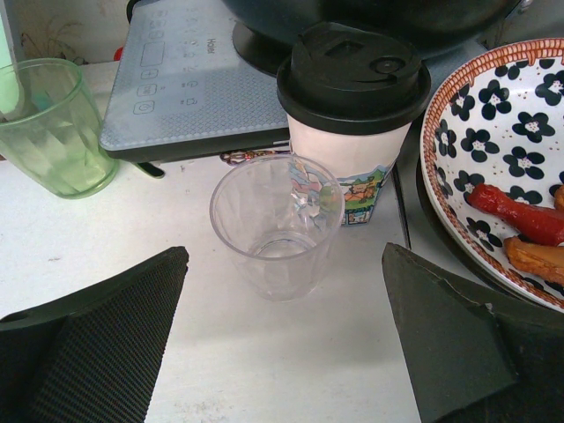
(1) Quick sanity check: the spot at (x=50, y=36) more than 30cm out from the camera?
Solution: yes
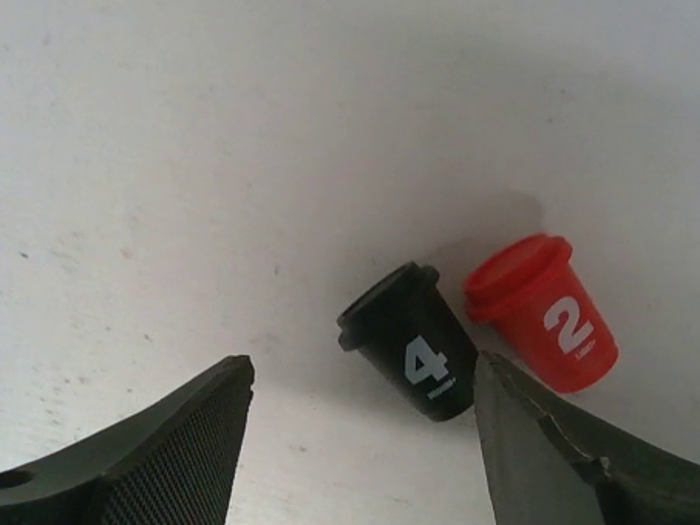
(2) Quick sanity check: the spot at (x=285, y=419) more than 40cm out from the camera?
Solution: no
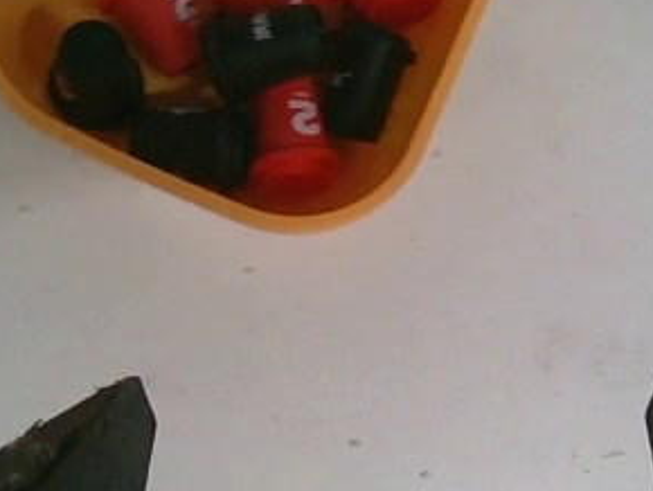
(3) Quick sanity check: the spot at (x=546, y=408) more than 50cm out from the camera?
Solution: no
